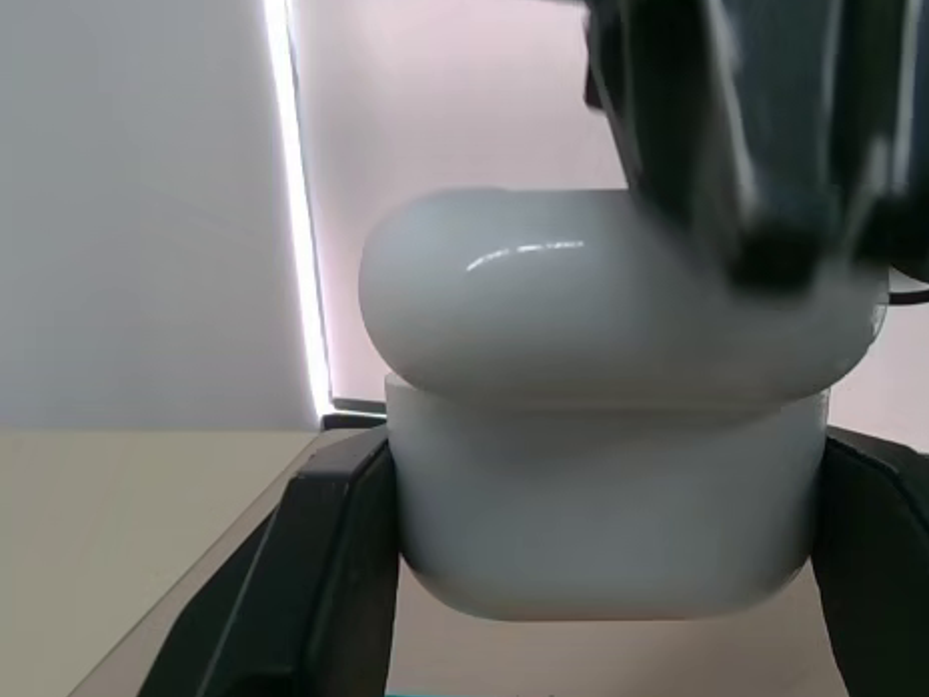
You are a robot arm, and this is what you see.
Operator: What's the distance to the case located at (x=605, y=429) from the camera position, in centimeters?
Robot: 8.2 centimeters
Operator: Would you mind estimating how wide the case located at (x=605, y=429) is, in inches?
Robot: 1.9 inches
